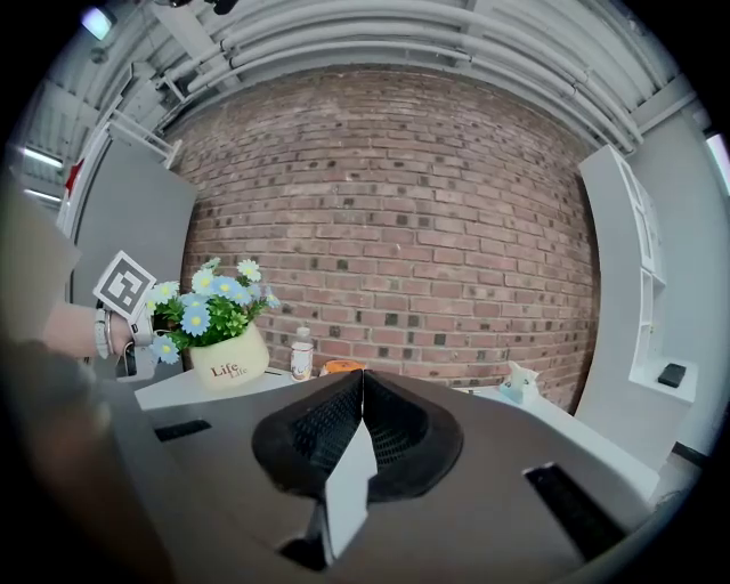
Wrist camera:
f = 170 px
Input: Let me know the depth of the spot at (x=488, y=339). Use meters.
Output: 0.551
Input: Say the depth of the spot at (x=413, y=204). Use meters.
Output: 0.578
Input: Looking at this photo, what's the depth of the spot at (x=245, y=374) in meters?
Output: 0.221
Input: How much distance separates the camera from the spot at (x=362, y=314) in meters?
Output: 0.587
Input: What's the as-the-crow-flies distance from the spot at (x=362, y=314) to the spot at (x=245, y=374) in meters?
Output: 0.408
